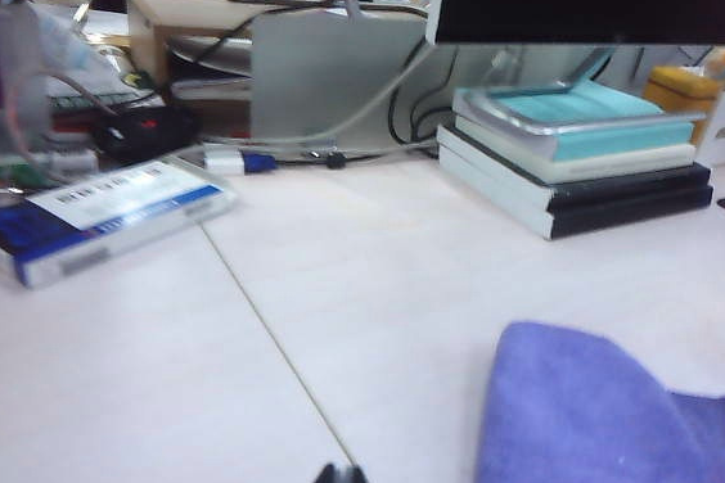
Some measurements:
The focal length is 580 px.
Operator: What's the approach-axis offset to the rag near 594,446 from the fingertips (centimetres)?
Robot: 18.5
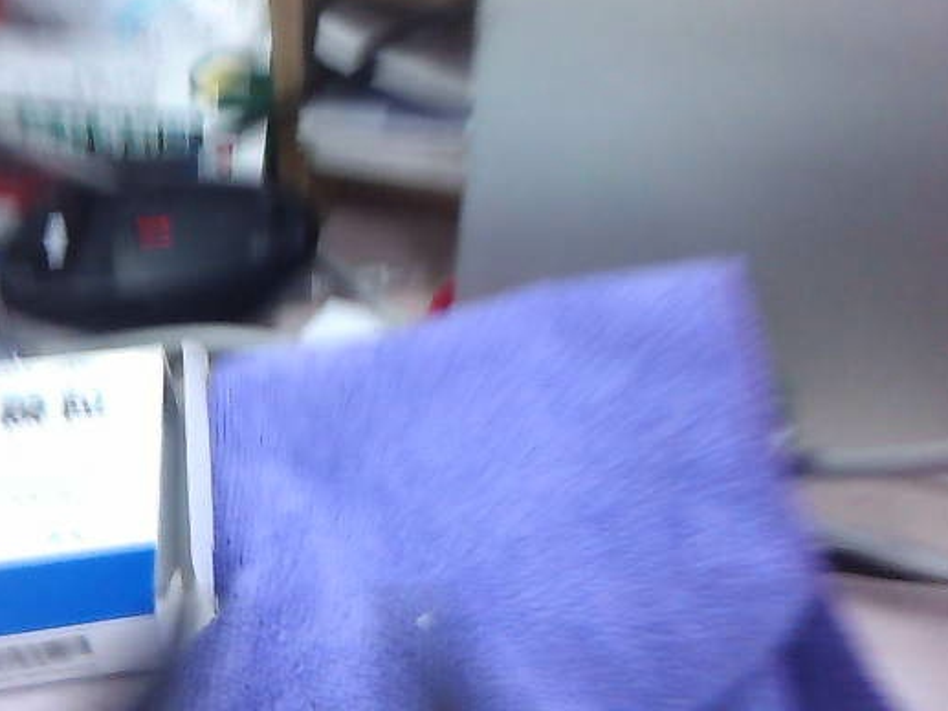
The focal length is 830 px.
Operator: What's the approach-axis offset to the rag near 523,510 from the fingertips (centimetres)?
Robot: 8.0
